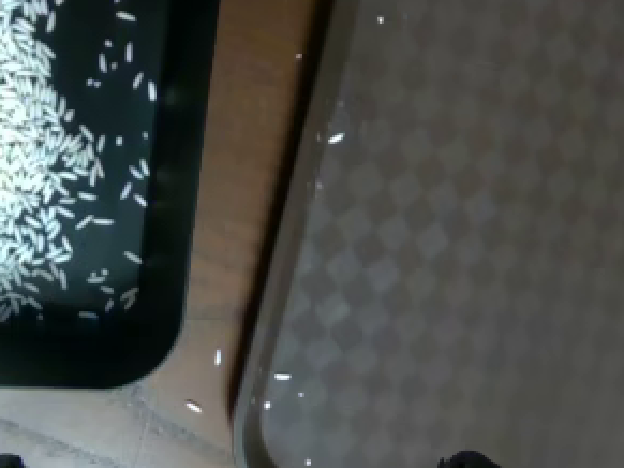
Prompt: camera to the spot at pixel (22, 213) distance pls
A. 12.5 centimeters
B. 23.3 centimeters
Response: B

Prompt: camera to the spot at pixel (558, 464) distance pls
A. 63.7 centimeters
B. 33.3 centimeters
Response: B

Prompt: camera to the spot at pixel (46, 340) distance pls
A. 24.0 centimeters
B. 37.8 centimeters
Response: A

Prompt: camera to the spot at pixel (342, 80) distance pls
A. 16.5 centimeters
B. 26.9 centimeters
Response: B

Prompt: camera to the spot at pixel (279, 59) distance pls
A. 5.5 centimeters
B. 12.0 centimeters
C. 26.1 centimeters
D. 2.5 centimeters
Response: C

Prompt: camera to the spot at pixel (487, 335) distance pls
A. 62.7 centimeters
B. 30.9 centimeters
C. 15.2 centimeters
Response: B

